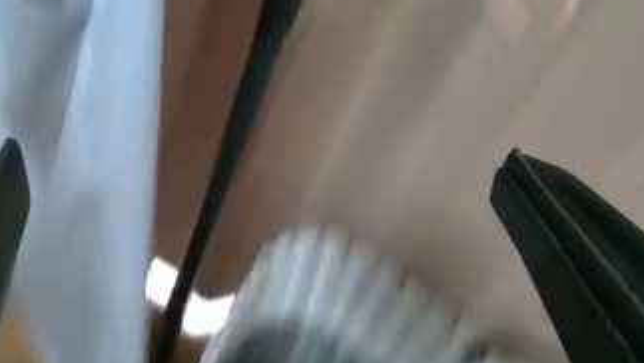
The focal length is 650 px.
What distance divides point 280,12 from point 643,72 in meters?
0.450

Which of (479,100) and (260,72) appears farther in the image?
(479,100)

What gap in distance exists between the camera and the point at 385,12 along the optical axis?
689 mm

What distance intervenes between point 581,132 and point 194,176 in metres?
0.493

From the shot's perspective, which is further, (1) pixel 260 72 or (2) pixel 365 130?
(2) pixel 365 130

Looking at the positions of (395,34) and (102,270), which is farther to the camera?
(395,34)

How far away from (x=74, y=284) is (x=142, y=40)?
1.105 feet

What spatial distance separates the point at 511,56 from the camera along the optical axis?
726 mm

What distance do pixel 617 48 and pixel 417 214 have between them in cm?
33.2

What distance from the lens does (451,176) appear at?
87.3 cm

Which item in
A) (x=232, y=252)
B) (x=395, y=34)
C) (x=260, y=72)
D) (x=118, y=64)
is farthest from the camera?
(x=232, y=252)

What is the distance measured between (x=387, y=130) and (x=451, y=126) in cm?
7.4

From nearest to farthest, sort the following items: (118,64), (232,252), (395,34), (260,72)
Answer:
1. (118,64)
2. (260,72)
3. (395,34)
4. (232,252)

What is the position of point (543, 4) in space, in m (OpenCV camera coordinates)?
(0.211, -0.170, 0.676)

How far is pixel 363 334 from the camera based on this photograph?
0.844m

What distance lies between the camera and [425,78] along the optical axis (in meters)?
0.757

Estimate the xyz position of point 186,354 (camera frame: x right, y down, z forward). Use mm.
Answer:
(-233, 299, 1088)

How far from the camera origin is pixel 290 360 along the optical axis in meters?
0.917

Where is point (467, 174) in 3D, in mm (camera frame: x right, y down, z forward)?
(181, -7, 867)

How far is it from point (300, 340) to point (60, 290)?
1.251ft

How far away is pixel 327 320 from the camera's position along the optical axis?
0.864 meters

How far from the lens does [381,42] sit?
0.718 m

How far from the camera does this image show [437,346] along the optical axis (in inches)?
29.60
